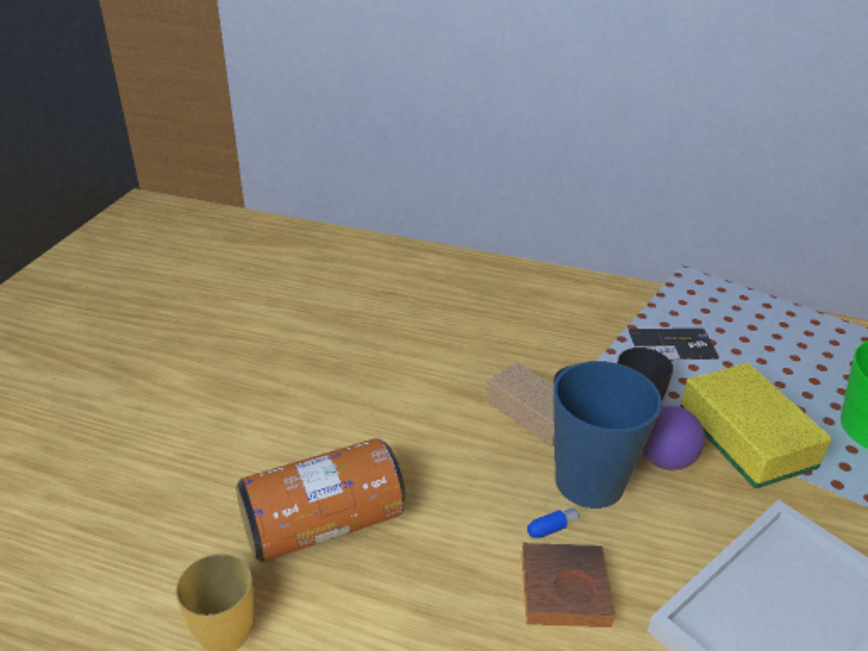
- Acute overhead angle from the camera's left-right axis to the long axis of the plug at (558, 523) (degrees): 26 degrees
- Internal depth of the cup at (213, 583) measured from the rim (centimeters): 5 centimetres
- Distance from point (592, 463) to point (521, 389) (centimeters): 14 centimetres
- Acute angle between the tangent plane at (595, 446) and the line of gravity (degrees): 7 degrees
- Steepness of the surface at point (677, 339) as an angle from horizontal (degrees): 0 degrees
